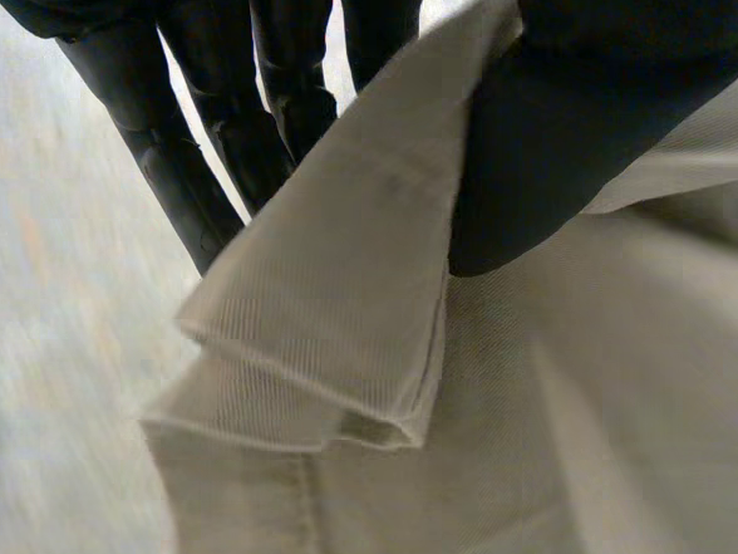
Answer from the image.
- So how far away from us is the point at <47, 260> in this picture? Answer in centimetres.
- 64.2 cm.
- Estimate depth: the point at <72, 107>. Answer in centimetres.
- 68.3 cm.
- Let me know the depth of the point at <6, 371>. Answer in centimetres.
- 60.9 cm.
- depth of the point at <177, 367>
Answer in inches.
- 25.9 in.
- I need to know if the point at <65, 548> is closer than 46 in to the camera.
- Yes.
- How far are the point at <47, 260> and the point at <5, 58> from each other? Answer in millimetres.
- 294 mm.
